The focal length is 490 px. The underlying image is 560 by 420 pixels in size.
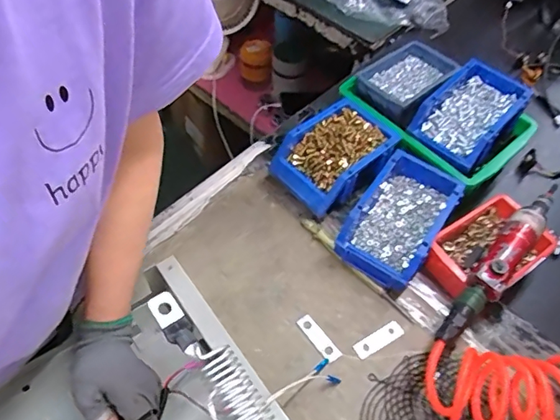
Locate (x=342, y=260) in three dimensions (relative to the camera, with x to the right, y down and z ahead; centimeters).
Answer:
(8.0, 6.4, 61.9)

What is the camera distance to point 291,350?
55.5 cm

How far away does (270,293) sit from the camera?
595mm

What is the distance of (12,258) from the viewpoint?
282 millimetres

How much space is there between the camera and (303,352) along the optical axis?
0.556 metres

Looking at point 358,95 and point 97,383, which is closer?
point 97,383

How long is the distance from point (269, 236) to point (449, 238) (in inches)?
9.34

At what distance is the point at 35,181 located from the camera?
0.273 m

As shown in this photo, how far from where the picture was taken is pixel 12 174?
0.259 meters

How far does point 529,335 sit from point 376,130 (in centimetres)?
32.2

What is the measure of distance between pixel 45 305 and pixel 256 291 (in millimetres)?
285

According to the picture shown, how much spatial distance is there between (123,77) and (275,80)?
1.018 m

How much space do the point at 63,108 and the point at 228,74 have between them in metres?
1.143

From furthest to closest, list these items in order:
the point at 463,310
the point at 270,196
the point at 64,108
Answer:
the point at 270,196, the point at 463,310, the point at 64,108

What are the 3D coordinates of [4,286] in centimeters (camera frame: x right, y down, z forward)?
(-16.2, 4.5, 28.7)

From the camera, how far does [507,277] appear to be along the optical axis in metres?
0.529

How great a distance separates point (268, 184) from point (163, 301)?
34.2cm

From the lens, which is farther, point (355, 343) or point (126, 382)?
point (355, 343)

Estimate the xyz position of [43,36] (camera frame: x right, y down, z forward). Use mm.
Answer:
(-115, -85, 242)

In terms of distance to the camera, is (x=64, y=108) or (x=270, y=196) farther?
(x=270, y=196)

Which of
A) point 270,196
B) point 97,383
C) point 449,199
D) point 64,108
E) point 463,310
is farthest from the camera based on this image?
point 270,196

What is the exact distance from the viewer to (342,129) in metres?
0.663

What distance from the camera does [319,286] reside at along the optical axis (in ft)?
1.991
